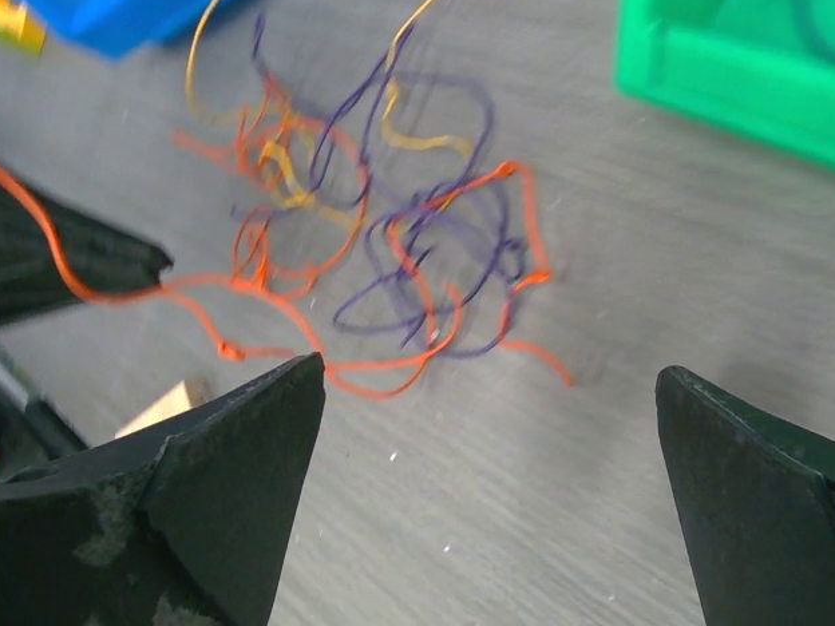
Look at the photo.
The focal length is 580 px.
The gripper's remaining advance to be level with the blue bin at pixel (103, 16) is 26.7 cm.
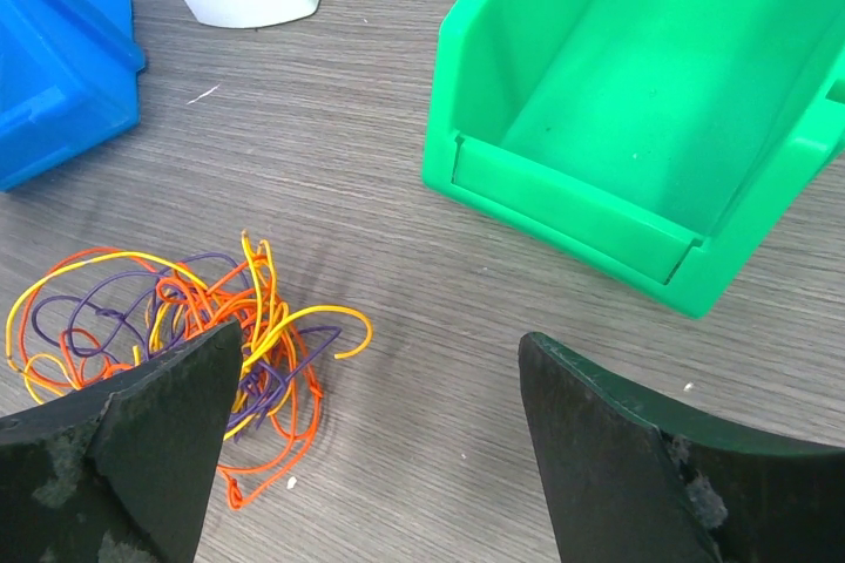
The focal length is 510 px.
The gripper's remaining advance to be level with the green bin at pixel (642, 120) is 11.6 cm.
